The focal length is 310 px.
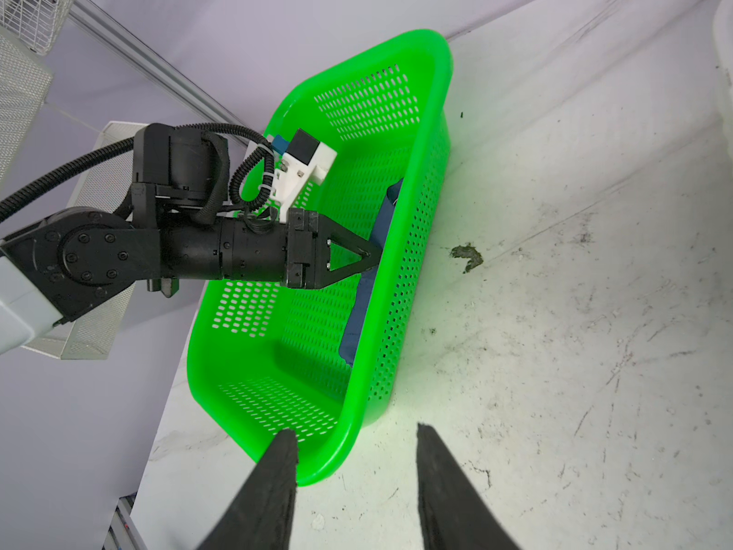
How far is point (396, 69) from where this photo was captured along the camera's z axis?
30.7 cm

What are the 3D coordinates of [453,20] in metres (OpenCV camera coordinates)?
(0.112, -0.310, 0.398)

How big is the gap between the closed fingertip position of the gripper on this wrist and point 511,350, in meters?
0.195

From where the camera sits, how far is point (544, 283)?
0.819 ft

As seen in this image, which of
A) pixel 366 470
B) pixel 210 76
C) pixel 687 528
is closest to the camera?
pixel 687 528

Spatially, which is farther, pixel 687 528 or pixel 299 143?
pixel 299 143

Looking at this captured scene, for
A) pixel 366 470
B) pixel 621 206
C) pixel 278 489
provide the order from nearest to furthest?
pixel 278 489, pixel 621 206, pixel 366 470

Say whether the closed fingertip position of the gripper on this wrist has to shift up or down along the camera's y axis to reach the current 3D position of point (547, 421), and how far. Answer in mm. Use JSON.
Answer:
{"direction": "down", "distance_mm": 47}

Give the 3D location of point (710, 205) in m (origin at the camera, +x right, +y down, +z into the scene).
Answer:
(0.220, -0.042, 0.207)

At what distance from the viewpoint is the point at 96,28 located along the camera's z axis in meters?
0.483

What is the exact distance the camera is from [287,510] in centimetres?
8.2

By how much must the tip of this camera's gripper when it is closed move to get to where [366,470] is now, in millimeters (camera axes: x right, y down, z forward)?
(5, 122, 195)

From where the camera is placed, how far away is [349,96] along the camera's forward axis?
35.7cm

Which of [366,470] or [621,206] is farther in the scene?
[366,470]

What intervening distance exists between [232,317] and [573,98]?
0.419 meters

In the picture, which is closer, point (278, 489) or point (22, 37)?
point (278, 489)

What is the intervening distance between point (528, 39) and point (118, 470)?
869 millimetres

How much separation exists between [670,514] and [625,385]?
63mm

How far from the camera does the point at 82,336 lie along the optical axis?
1.258 feet

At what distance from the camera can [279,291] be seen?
1.383 ft

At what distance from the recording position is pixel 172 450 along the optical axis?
1.626ft

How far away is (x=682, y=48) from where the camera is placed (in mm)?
242

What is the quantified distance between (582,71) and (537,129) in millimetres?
58

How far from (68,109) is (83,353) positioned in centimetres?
37.9

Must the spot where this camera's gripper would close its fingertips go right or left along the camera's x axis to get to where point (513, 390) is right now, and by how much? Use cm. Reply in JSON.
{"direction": "right", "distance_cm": 11.6}

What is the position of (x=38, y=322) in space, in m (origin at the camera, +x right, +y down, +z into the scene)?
(-0.207, 0.028, 0.184)

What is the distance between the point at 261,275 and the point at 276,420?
0.124 metres
